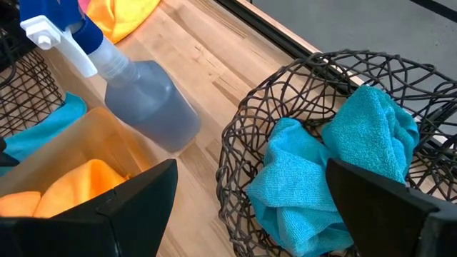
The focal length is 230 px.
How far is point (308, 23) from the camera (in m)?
1.55
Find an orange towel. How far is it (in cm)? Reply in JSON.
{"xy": [93, 178], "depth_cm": 36.1}
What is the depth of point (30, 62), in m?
0.55
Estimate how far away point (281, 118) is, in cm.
34.8
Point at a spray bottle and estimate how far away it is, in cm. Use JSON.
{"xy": [145, 100], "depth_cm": 29.2}
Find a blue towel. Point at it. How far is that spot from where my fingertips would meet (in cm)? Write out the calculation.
Where the fingertips would meet: at (256, 169), depth ≈ 10.9 cm
Blue towel: at (370, 135), depth ≈ 26.3 cm
Forward = object depth - fingertip depth = 26.3 - 10.9 = 15.4 cm
Right of the fingertips ≈ 14.5 cm
Down from the fingertips ≈ -1.2 cm
Total distance = √(forward² + right² + down²) = √(15.4² + 14.5² + (-1.2)²) = 21.2 cm
